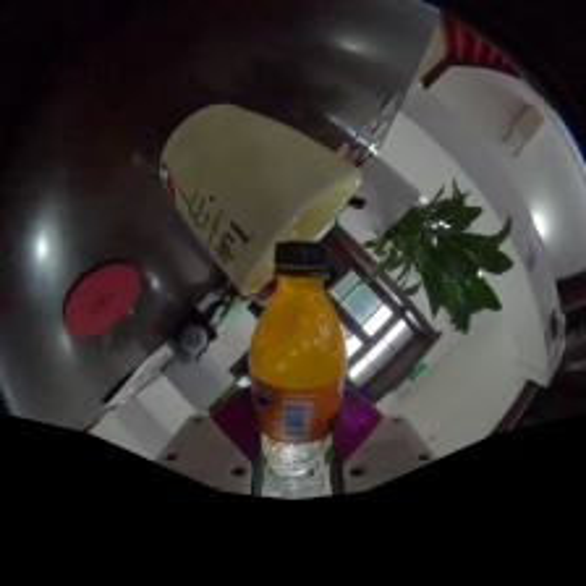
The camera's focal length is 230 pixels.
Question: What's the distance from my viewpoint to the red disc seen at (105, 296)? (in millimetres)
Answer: 141

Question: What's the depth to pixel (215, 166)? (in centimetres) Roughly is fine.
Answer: 9

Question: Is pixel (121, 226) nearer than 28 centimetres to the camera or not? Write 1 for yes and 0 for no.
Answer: 1

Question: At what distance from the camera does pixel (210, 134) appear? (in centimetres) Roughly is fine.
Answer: 9

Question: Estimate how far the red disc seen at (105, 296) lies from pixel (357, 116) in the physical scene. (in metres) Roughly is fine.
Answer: 0.36

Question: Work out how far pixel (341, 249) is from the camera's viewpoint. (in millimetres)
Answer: 3635

